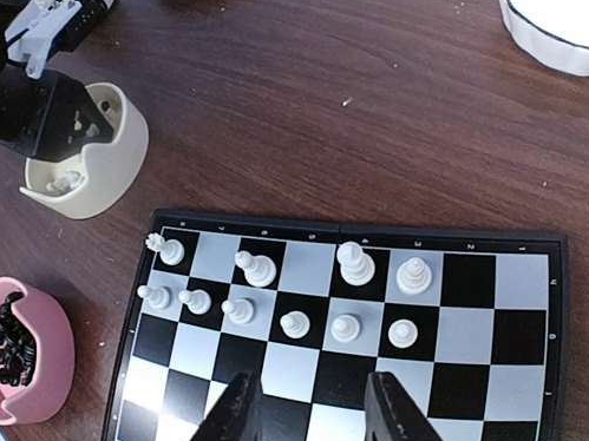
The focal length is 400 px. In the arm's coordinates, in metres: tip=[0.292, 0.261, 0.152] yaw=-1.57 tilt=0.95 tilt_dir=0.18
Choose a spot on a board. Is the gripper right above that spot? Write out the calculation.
Board: pixel (483, 367)
Where the gripper would land: (374, 385)
Error right in the image ≈ 0.063 m
Error up in the image ≈ 0.004 m
Image right, in the arm's axes = (cos(yaw), sin(yaw)) = (cos(-1.57), sin(-1.57)) = (0.001, -1.000)
Image up, in the arm's axes = (-sin(yaw), cos(yaw)) = (1.000, 0.001)
Move = error right × image right + error up × image up = 0.063 × (0.001, -1.000) + 0.004 × (1.000, 0.001) = (0.004, -0.063) m
Goal = tip + move = (0.292, 0.261) + (0.004, -0.063) = (0.296, 0.198) m
Length of the move = √(0.004² + (-0.063)²) = 0.063 m
Lined up (within 0.02 m)? 0.063 ≥ 0.02, so no
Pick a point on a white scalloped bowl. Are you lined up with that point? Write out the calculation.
White scalloped bowl: pixel (575, 13)
Where the gripper would land: (374, 385)
Error right in the image ≈ 0.216 m
Error up in the image ≈ 0.268 m
Image right, in the arm's axes = (cos(yaw), sin(yaw)) = (cos(-1.57), sin(-1.57)) = (0.001, -1.000)
Image up, in the arm's axes = (-sin(yaw), cos(yaw)) = (1.000, 0.001)
Move = error right × image right + error up × image up = 0.216 × (0.001, -1.000) + 0.268 × (1.000, 0.001) = (0.268, -0.216) m
Goal = tip + move = (0.292, 0.261) + (0.268, -0.216) = (0.560, 0.045) m
Length of the move = √(0.268² + (-0.216)²) = 0.344 m
Lined up (within 0.02 m)? 0.344 ≥ 0.02, so no
